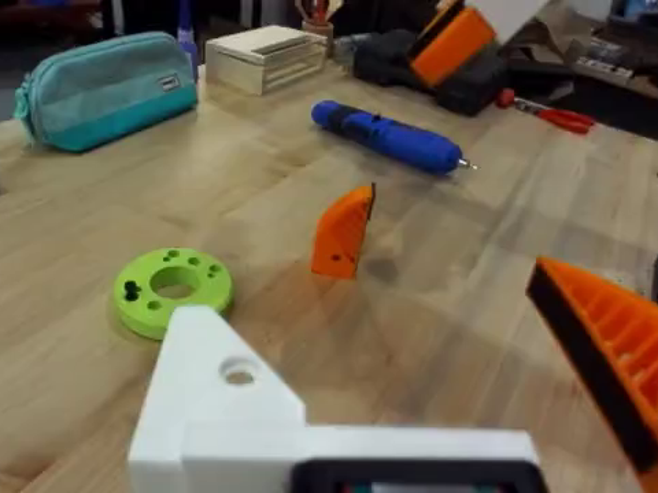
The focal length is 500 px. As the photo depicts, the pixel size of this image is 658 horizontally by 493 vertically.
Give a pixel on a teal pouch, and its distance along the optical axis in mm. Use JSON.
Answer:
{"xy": [107, 85], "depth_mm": 567}

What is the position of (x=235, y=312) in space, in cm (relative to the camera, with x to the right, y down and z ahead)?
(-7.5, 5.3, 39.1)

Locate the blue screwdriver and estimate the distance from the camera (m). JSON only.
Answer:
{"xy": [388, 137], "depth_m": 0.636}

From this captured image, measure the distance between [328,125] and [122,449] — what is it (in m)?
0.50

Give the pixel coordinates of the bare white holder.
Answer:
(225, 399)

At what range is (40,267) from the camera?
1.296 ft

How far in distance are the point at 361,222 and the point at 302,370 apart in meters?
0.13

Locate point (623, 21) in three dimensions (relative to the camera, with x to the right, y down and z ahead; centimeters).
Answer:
(84.5, -64.9, 149.3)

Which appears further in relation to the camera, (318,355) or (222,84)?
(222,84)

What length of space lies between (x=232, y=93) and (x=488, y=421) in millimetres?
595

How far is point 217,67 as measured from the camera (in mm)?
774

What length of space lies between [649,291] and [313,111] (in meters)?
0.44

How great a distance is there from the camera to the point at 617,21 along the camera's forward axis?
149.8 centimetres

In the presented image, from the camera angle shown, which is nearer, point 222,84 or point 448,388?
point 448,388

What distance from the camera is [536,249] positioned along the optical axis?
53.6 cm

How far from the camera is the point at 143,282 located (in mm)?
372

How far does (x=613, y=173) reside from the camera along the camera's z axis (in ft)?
2.38

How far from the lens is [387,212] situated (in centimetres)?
54.7

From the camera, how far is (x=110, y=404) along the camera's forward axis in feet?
1.02

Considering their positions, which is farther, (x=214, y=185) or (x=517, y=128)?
(x=517, y=128)
